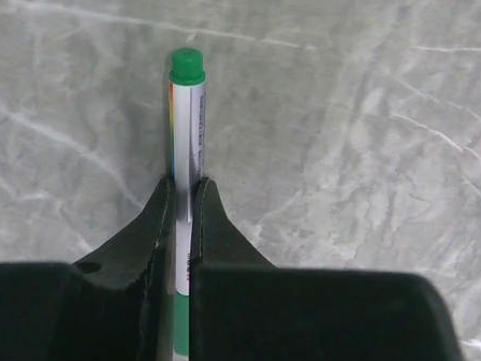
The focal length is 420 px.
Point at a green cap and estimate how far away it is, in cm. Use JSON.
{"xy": [188, 59], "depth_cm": 11.8}
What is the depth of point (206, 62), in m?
0.126
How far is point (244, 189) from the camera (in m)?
0.154
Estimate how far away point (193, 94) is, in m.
0.121
